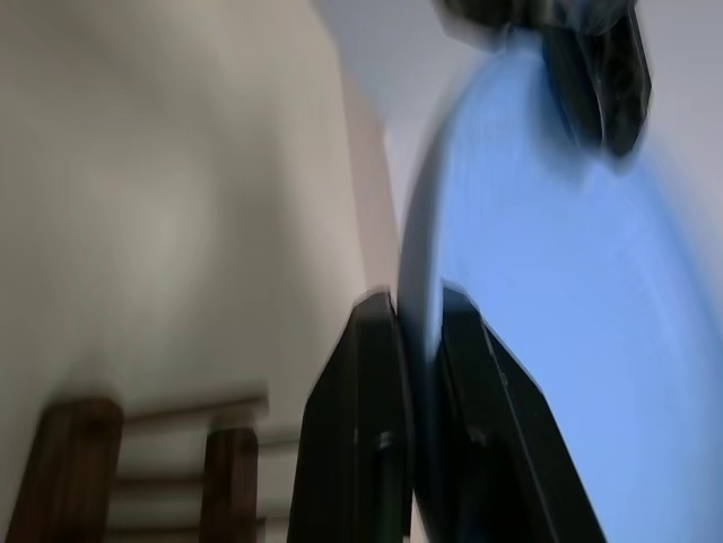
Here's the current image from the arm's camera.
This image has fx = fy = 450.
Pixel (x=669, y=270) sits 190 millimetres from the camera.
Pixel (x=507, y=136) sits 134 millimetres from the camera.
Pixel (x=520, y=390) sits 65 millimetres from the camera.
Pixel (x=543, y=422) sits 63 millimetres from the camera.
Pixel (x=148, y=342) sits 224 millimetres from the camera.
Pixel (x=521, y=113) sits 137 millimetres from the camera.
